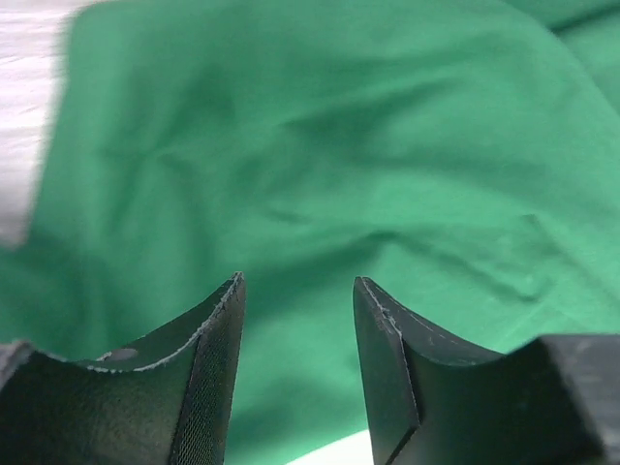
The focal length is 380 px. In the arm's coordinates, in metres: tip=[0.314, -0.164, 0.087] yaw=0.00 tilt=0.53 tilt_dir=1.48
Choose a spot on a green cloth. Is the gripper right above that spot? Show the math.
Green cloth: pixel (422, 145)
Spot straight below the gripper: (296, 222)
Offset right in the image ≈ 0.069 m
Offset up in the image ≈ 0.044 m
Image right, in the arm's axes = (cos(yaw), sin(yaw)) = (cos(0.00), sin(0.00)) = (1.000, 0.000)
Image up, in the arm's axes = (-sin(yaw), cos(yaw)) = (0.000, 1.000)
Move = offset right * image right + offset up * image up = 0.069 * (1.000, 0.000) + 0.044 * (0.000, 1.000) = (0.069, 0.044) m
New position = tip + move = (0.314, -0.164) + (0.069, 0.044) = (0.383, -0.120) m
Length of the move = sqrt(0.069^2 + 0.044^2) = 0.082 m
Lined up (within 0.02 m)? 0.082 >= 0.02, so no
